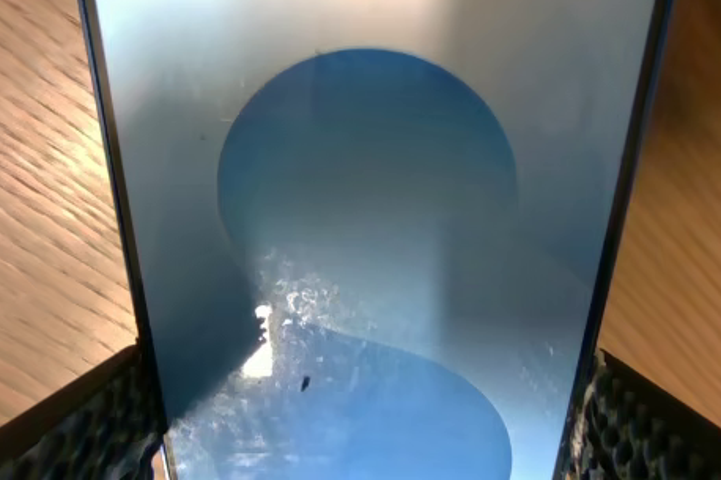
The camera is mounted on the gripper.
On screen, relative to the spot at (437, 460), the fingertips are higher.
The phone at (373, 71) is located 57 millimeters from the end effector's fingertips.
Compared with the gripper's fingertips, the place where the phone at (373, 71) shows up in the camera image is higher.
